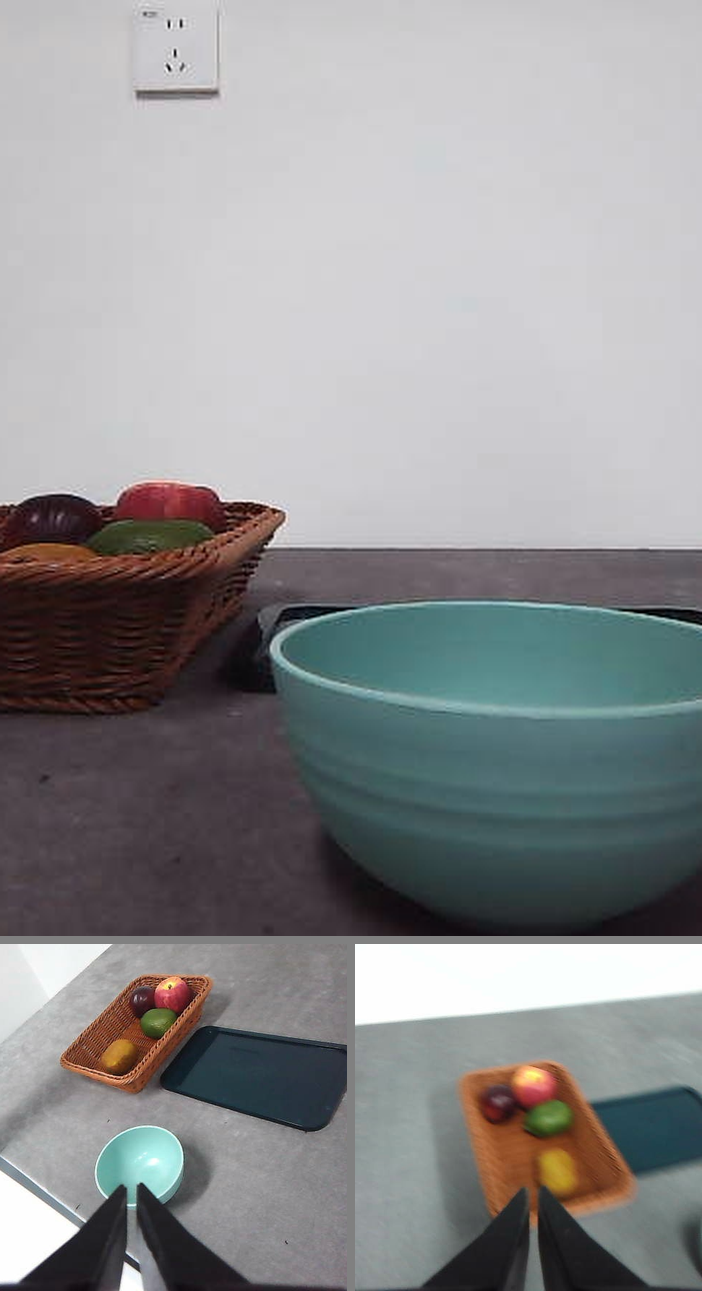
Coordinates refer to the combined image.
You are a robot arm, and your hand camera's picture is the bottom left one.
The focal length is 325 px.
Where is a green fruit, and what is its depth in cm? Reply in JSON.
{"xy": [158, 1022], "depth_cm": 59.7}
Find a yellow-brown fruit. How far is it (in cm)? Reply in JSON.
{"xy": [119, 1056], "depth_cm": 58.0}
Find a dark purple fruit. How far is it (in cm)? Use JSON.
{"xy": [144, 999], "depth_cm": 65.0}
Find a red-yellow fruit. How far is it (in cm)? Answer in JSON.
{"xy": [174, 993], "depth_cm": 60.8}
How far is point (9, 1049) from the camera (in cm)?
83.9
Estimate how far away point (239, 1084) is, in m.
0.508
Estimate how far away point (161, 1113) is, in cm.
53.1
